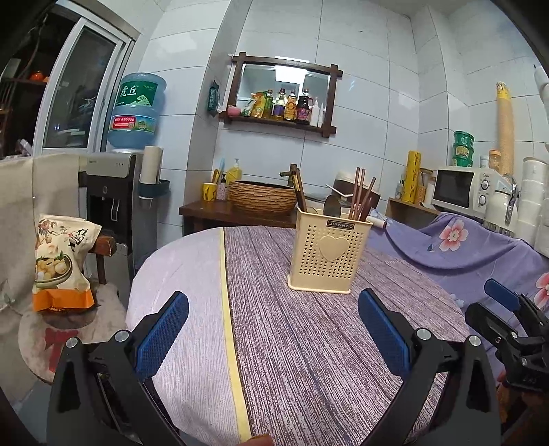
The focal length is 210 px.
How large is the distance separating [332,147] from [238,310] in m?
1.299

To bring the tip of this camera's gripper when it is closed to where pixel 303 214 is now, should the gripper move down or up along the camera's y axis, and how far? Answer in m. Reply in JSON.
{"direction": "up", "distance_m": 0.063}

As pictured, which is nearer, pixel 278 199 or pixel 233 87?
pixel 278 199

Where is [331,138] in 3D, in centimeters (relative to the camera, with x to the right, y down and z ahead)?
(38.8, -62.6, 130.1)

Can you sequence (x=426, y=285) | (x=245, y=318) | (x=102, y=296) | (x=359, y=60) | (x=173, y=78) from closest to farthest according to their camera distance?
(x=245, y=318) < (x=102, y=296) < (x=426, y=285) < (x=173, y=78) < (x=359, y=60)

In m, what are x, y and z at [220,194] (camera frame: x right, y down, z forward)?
(-0.332, -0.227, 1.271)

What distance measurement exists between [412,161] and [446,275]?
867 mm

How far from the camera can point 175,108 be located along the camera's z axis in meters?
0.892

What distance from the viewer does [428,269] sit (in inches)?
27.58

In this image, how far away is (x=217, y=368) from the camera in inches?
7.78

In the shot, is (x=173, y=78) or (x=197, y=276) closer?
(x=197, y=276)

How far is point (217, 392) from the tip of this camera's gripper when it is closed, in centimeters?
15.0

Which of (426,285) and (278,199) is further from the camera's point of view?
(278,199)

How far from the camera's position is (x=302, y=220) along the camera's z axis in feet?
1.200

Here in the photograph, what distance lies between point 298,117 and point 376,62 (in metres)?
0.892

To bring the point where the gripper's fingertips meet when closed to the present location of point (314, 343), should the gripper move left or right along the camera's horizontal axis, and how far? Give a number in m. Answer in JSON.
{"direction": "right", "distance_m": 0.056}

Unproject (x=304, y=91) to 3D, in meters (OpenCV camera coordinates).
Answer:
(0.197, -0.907, 1.146)

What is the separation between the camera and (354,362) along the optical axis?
0.226 m

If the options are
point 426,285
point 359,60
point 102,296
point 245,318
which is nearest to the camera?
point 245,318

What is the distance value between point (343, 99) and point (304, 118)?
0.390 metres

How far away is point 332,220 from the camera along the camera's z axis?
1.194 ft

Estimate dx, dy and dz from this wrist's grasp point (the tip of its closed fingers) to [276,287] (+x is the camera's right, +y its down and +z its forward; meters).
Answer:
(0.005, 0.077, 0.274)

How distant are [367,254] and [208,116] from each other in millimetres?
1110

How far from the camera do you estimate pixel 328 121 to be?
48.77 inches

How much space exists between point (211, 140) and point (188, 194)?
0.421m

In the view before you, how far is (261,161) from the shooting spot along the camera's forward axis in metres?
1.352

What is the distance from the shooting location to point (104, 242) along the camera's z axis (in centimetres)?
40.9
